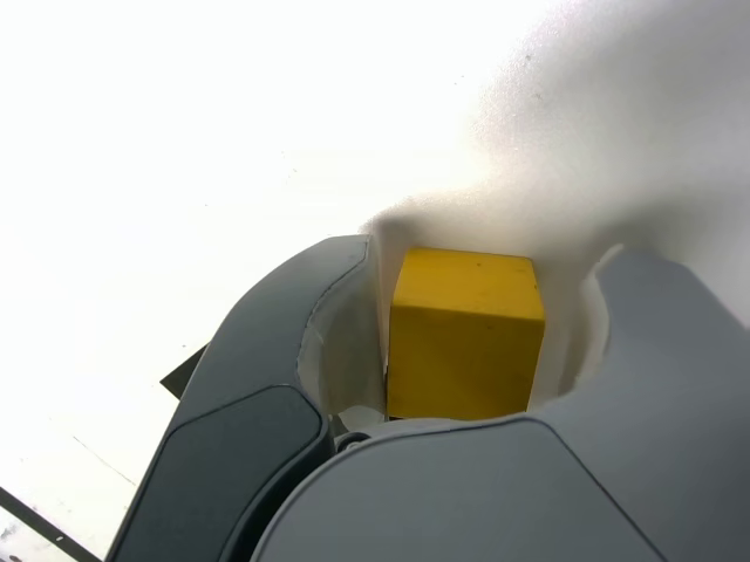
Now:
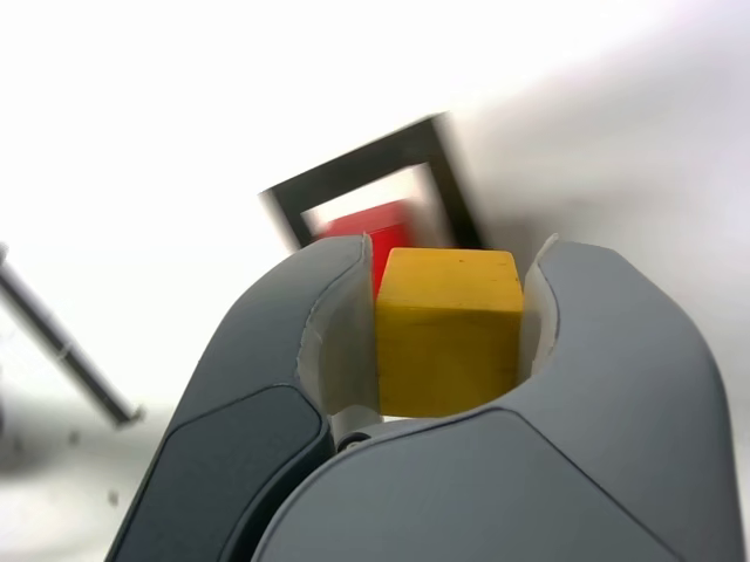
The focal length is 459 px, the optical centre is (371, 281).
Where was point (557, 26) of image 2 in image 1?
[376, 152]
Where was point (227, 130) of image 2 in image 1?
[98, 339]
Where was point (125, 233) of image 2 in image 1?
[61, 442]
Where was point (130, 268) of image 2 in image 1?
[79, 471]
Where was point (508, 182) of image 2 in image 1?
hidden
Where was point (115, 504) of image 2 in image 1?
out of view
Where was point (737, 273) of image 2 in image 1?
out of view
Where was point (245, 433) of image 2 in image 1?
on the gripper
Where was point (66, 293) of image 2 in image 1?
[39, 498]
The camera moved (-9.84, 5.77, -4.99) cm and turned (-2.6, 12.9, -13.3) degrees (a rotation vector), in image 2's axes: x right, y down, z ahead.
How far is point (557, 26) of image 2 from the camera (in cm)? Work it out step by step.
Match in image 1: (376, 152)
Lens distortion: small
With the camera's turn undone = (376, 152) rotated by (2.6, -12.9, 13.3) degrees = (305, 120)
Parallax in x = 305 - 557 = -252 px
Pixels from centre = 305 - 371 = -66 px
Depth = (focal length * move right - pixels from centre * move ahead) / parallax = (459 * (-9.84) - (-66) * (-4.99)) / (-252) = (-4516.56 - 329.34) / (-252) = -4845.9 / (-252) = 19.2 cm
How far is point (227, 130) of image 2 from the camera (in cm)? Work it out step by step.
Match in image 1: (98, 339)
Lens distortion: small
With the camera's turn undone = (98, 339) rotated by (2.6, -12.9, 13.3) degrees = (-70, 237)
Parallax in x = -70 - 227 = -297 px
Pixels from centre = -70 - 371 = -441 px
Depth = (focal length * move right - pixels from centre * move ahead) / parallax = (459 * (-9.84) - (-441) * (-4.99)) / (-297) = (-4516.56 - 2200.59) / (-297) = -6717.15 / (-297) = 22.6 cm
